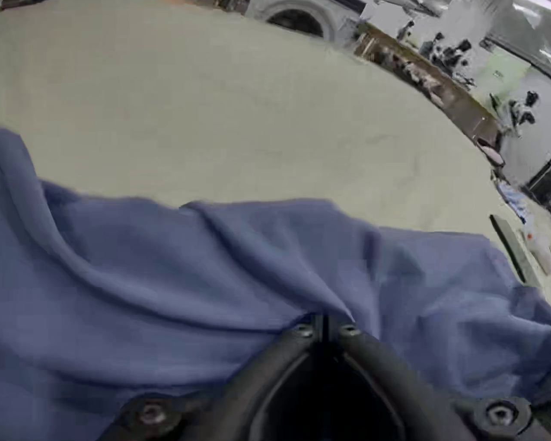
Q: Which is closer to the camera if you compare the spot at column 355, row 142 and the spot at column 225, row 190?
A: The closer one is the spot at column 225, row 190.
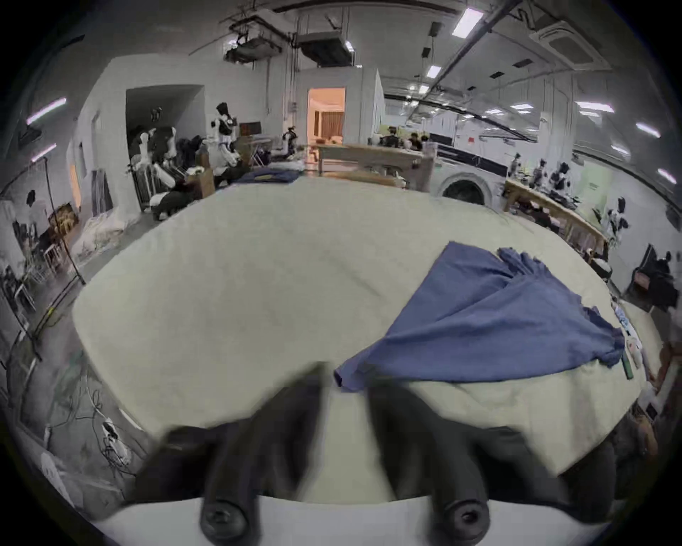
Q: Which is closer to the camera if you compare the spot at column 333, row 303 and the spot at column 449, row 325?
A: The closer one is the spot at column 449, row 325.
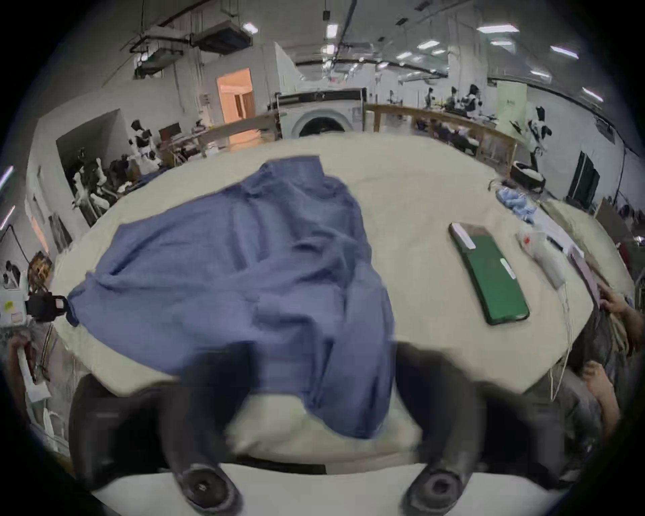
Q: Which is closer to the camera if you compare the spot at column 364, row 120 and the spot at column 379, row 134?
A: The closer one is the spot at column 379, row 134.
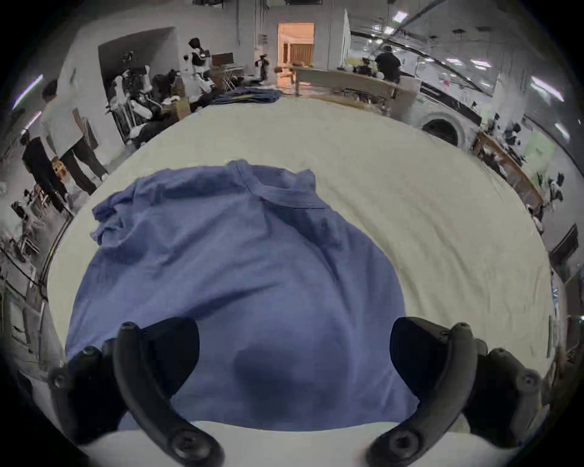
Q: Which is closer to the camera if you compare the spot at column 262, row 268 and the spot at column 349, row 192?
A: The closer one is the spot at column 262, row 268.
